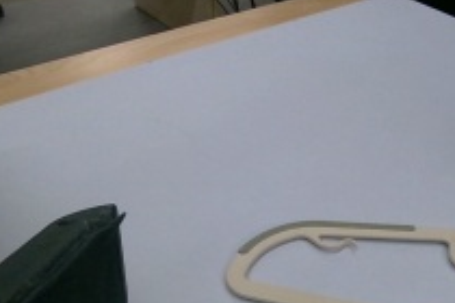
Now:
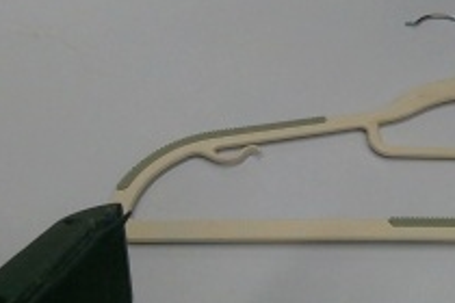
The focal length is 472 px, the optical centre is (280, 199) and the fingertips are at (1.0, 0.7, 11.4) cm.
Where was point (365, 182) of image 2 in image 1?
[441, 291]
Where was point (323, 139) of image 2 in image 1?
[411, 245]
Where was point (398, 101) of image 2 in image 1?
out of view
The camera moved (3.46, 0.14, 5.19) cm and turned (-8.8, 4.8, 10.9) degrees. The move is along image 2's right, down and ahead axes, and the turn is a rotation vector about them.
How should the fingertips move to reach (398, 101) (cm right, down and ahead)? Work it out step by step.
Same point in image 1: out of view, so can't triangulate
Depth ≈ 28.9 cm
Right of the camera = (x - centre x) · depth / focal length = (398 - 280) · 28.9 / 472 = 7.2 cm
Down from the camera = (y - centre y) · depth / focal length = (101 - 199) · 28.9 / 472 = -6.0 cm
From the fingertips = (right, down, depth) - fingertips = (7.2, -6.0, 28.9) - (1.0, 0.7, 11.4) = (6.2, -6.7, 17.5) cm
Between the fingers? no
